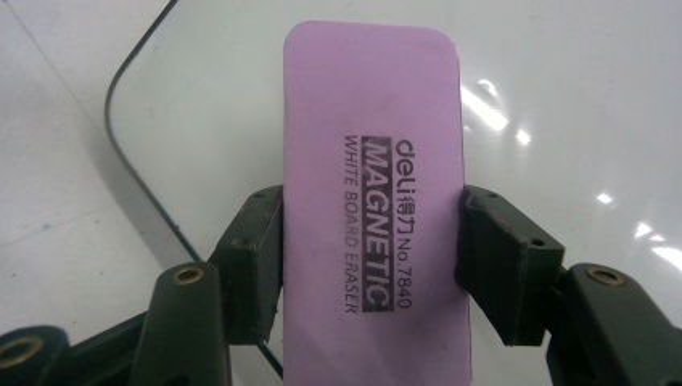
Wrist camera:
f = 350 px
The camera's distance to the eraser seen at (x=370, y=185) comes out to 8.7 cm.
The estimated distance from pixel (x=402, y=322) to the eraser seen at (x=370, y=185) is 3.5 cm.
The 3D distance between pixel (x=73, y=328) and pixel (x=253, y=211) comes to 11.6 cm.
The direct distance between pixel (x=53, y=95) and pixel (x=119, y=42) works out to 7.1 cm.
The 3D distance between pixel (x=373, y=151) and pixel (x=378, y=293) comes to 3.5 cm.
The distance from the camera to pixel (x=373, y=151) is 8.7 cm.
